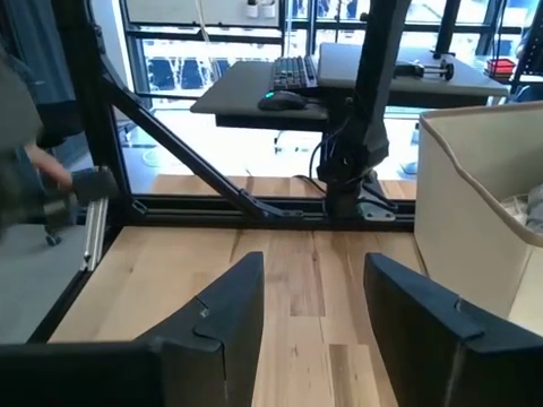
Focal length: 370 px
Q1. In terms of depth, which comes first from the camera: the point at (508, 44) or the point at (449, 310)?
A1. The point at (449, 310)

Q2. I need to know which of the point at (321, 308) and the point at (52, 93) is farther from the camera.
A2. The point at (52, 93)

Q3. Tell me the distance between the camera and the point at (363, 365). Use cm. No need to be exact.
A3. Around 38 cm

